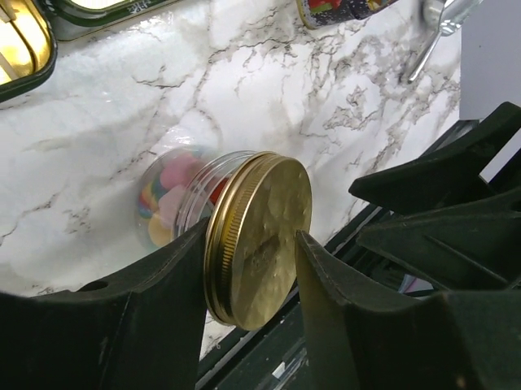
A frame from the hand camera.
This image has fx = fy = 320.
Distance from the claw tips to the round gold lid at x=263, y=206 is estimated at 1.8 centimeters.
Distance from the claw tips to the scoop at x=444, y=15 is estimated at 36.5 centimeters.
